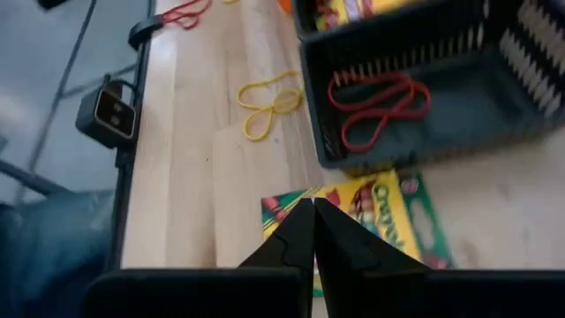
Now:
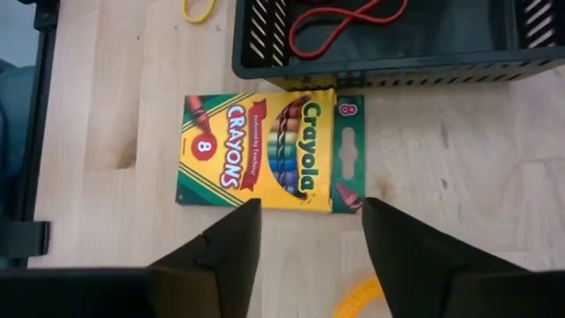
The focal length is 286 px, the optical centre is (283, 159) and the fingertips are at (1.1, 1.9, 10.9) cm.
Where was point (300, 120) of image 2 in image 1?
[373, 200]
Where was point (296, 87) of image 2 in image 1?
[361, 172]
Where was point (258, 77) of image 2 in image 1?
[336, 166]
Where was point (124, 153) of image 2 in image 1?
[204, 261]
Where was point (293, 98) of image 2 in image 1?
[360, 183]
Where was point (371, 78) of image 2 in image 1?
[420, 156]
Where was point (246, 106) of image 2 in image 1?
[320, 197]
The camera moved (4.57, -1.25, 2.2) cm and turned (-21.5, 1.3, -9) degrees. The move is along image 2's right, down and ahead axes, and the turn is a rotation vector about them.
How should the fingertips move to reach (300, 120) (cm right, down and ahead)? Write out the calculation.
In image 1: (373, 200)
Lens distortion: small
Without the rotation = (373, 200) rotated by (21.5, -1.3, 9) degrees = (368, 105)
Parallax in x = 368 − 300 = 68 px
Pixels from centre = 368 − 283 = 85 px
Depth = (focal length × move right − pixels from centre × move ahead) ÷ parallax = (286 × 4.57 − 85 × 2.2) ÷ 68 = (1307.02 − 187) ÷ 68 = 1120.02 ÷ 68 = 16.5 cm
Right of the camera = (x − centre x) × depth ÷ focal length = (300 − 283) × 16.5 ÷ 286 = 1.0 cm
Down from the camera = (y − centre y) × depth ÷ focal length = (120 − 159) × 16.5 ÷ 286 = -2.2 cm
From the fingertips = (right, down, depth) − fingertips = (1.0, -2.2, 16.5) − (1.1, 1.9, 10.9) = (-0.1, -4.1, 5.6) cm
Is that point where the fingertips would close? no
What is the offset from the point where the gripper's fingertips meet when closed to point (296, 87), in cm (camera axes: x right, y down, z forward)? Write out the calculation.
In image 1: (361, 172)
Lens distortion: small
Without the rotation = (361, 172) rotated by (21.5, -1.3, 9) degrees = (363, 74)
Parallax in x = 363 − 296 = 67 px
Pixels from centre = 363 − 283 = 80 px
Depth = (focal length × move right − pixels from centre × move ahead) ÷ parallax = (286 × 4.57 − 80 × 2.2) ÷ 67 = (1307.02 − 176) ÷ 67 = 1131.02 ÷ 67 = 16.9 cm
Right of the camera = (x − centre x) × depth ÷ focal length = (296 − 283) × 16.9 ÷ 286 = 0.8 cm
Down from the camera = (y − centre y) × depth ÷ focal length = (87 − 159) × 16.9 ÷ 286 = -4.3 cm
From the fingertips = (right, down, depth) − fingertips = (0.8, -4.3, 16.9) − (1.1, 1.9, 10.9) = (-0.3, -6.2, 6.0) cm
Is that point where the fingertips would close? no
